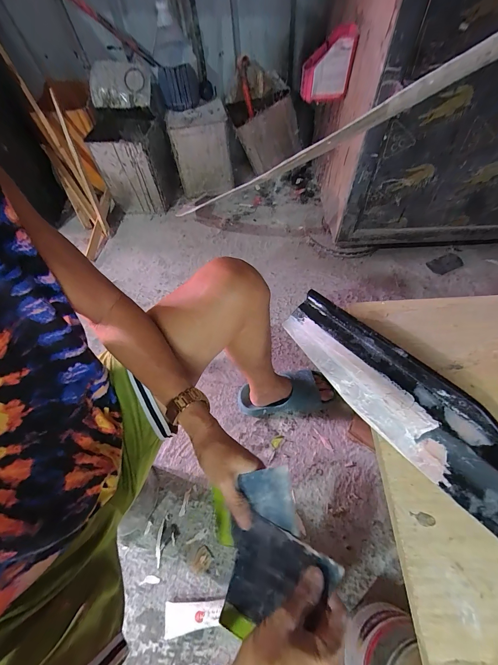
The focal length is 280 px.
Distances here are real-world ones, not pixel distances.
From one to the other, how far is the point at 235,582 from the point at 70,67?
69.49 inches

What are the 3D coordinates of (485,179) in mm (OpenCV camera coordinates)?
(688, -444, 821)

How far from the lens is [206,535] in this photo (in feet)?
2.09

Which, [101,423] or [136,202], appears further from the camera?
[136,202]

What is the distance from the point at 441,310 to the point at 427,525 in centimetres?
28.9

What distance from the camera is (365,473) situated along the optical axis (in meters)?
0.69

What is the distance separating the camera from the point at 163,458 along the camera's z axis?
0.74 metres

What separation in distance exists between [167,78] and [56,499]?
1.40 m

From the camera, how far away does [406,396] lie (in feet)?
1.12

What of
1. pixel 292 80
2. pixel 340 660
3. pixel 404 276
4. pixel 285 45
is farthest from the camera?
pixel 292 80

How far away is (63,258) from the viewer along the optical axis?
11.67 inches

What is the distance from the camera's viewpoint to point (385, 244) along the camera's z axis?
1.02m

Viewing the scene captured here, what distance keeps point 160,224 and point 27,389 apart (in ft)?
3.69

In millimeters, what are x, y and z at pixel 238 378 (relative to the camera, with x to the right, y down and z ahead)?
(-32, 137, 839)

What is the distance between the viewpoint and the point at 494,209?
898 mm

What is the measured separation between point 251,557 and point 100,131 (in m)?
1.49

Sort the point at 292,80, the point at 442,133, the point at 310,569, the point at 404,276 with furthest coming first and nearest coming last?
the point at 292,80 → the point at 404,276 → the point at 442,133 → the point at 310,569

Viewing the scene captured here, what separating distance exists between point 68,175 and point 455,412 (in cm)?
148.5

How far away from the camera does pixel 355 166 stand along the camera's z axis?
78.3 centimetres

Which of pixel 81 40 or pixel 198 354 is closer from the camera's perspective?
pixel 198 354

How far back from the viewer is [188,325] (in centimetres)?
41.5

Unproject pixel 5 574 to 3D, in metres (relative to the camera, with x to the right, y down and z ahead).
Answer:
(-0.221, 0.219, 0.256)
